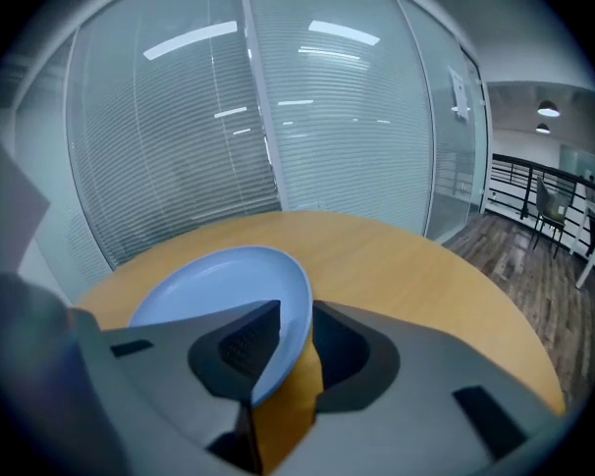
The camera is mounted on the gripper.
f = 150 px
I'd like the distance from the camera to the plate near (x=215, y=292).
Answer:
0.181 m.
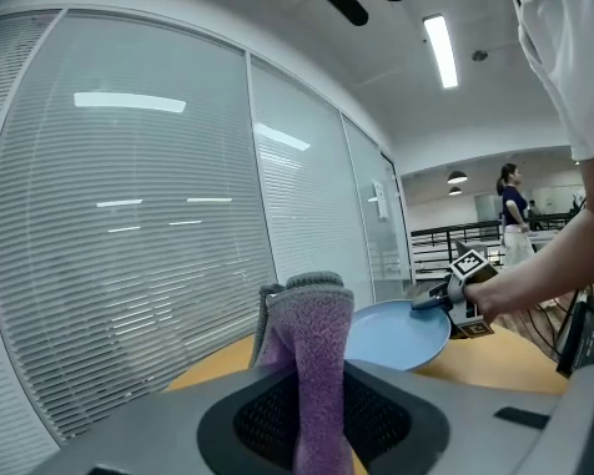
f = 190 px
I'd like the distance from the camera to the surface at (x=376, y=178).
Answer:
2.224 m.
